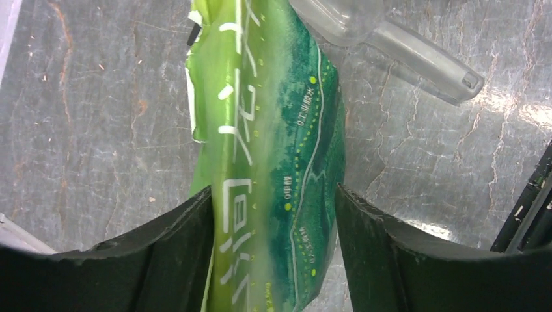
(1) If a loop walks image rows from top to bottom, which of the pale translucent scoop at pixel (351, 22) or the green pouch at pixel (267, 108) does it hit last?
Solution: the green pouch
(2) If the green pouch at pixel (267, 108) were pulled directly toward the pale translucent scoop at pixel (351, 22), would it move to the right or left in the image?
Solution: right
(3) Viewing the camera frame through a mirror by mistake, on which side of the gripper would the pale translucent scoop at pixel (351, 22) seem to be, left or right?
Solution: left
